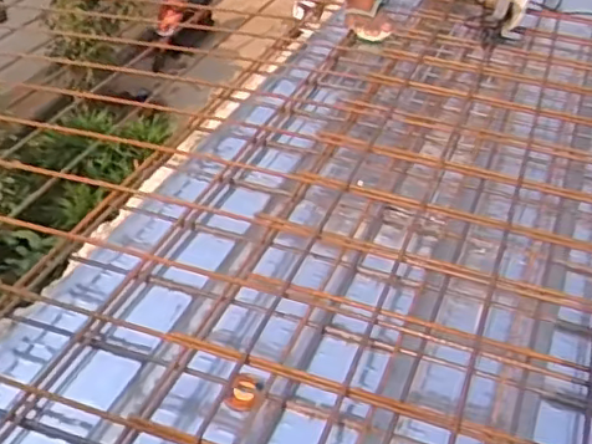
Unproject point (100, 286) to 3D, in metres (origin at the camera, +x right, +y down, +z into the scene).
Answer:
(-0.348, 0.116, 1.259)

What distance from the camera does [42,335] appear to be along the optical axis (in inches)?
45.66

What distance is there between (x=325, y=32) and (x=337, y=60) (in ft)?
0.736

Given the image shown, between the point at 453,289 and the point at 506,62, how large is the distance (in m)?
0.857

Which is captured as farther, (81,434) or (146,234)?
(146,234)

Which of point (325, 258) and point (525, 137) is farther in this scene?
point (525, 137)

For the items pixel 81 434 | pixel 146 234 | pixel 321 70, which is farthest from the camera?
pixel 321 70

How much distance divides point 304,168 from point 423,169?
9.63 inches

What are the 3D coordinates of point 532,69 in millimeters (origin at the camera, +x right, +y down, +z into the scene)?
(617, -397, 1820)

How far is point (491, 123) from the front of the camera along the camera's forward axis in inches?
62.78

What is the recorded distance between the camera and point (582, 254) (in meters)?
1.220

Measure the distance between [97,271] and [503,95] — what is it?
1.036 meters

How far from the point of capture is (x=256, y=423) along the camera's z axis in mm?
929

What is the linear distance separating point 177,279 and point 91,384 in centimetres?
25.3

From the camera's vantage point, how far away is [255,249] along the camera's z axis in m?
1.206

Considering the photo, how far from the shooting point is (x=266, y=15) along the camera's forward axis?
211.7 cm

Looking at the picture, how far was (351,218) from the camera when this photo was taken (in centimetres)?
132.3

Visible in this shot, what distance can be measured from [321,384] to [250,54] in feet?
4.093

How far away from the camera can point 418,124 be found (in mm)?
1546

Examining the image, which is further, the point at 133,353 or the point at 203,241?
the point at 203,241

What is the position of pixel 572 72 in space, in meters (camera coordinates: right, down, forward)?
(0.718, -0.387, 1.811)

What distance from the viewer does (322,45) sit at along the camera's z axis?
6.516 feet

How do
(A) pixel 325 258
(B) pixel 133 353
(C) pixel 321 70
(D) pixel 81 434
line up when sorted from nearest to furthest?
(D) pixel 81 434 → (B) pixel 133 353 → (A) pixel 325 258 → (C) pixel 321 70
